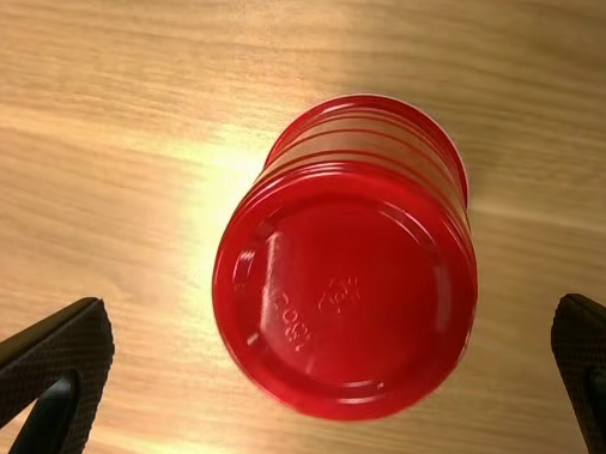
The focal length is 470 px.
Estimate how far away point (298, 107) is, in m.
0.213
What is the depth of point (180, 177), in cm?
22.5
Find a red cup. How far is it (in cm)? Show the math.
Location: (345, 285)
Opposite edges: (217, 257), (474, 257)
Apparent size = 474 - 217 = 257 px
Real size ≈ 5.8 cm
Distance = focal length * real size / apparent size = 470 * 5.8 / 257 = 10.6 cm
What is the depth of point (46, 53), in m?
0.222
